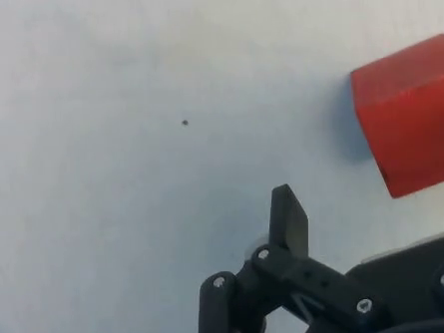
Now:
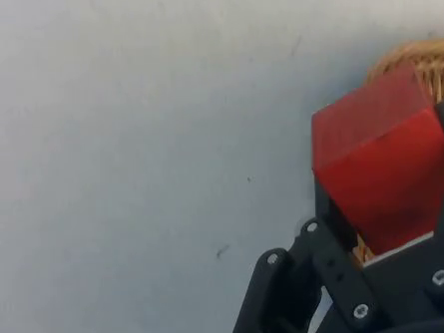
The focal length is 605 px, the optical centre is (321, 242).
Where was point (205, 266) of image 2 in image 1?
out of view
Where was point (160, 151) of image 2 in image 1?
out of view
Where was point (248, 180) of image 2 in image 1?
out of view
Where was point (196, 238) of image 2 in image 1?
out of view
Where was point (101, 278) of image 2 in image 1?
out of view
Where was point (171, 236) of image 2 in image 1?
out of view
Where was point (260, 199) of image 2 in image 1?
out of view
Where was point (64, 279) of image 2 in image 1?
out of view
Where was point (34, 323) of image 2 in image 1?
out of view
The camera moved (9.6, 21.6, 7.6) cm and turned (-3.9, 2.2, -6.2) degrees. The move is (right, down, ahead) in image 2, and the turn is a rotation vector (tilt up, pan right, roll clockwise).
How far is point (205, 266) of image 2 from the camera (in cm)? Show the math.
Match in image 1: out of view, so can't triangulate
Depth by eye ≈ 47.9 cm
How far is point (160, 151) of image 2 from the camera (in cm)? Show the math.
Match in image 1: out of view, so can't triangulate
Depth by eye ≈ 41.7 cm
